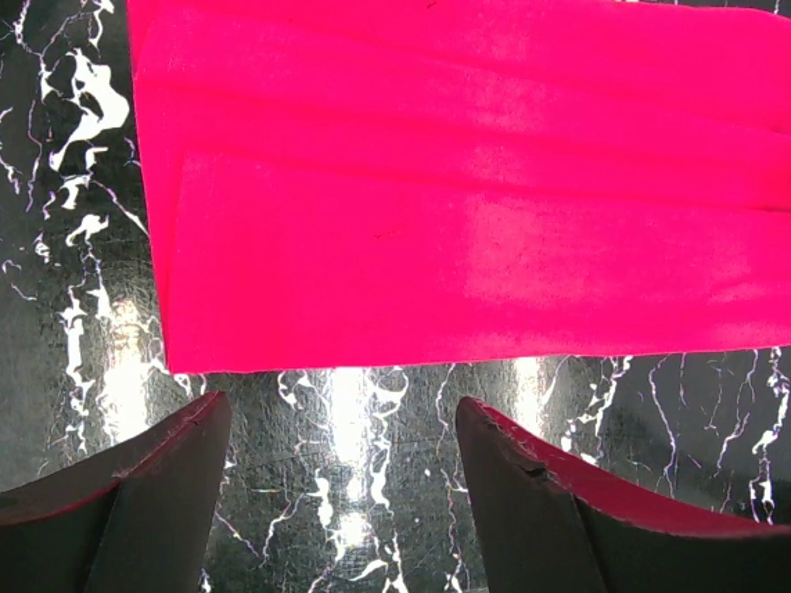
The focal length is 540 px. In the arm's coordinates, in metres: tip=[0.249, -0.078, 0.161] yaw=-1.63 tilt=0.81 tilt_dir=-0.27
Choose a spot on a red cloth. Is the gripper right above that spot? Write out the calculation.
Red cloth: pixel (413, 180)
Going straight down, the gripper lands at: (285, 352)
Offset right in the picture ≈ 0.070 m
Offset up in the picture ≈ 0.094 m
Picture right, in the arm's axes = (cos(yaw), sin(yaw)) = (cos(-1.63), sin(-1.63)) = (-0.059, -0.998)
Picture up, in the arm's axes = (-sin(yaw), cos(yaw)) = (0.998, -0.059)
Move = offset right * picture right + offset up * picture up = 0.070 * (-0.059, -0.998) + 0.094 * (0.998, -0.059) = (0.090, -0.075) m
Target = tip + move = (0.249, -0.078) + (0.090, -0.075) = (0.339, -0.153) m
Length of the move = sqrt(0.090^2 + (-0.075)^2) = 0.117 m
Lined up (within 0.02 m)? 0.117 >= 0.02, so no
